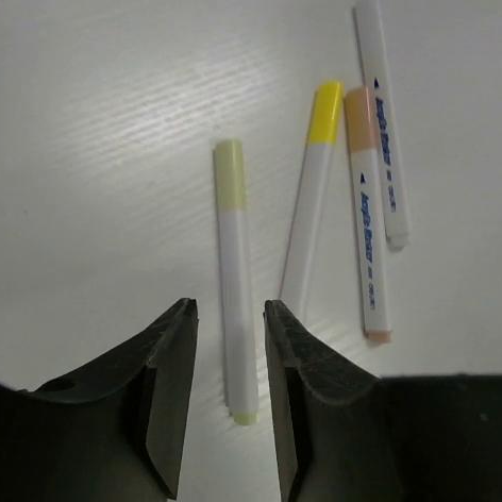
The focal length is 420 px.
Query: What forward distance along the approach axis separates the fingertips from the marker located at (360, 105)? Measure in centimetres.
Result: ~9.9 cm
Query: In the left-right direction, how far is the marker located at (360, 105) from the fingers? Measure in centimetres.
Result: 6.0 cm right
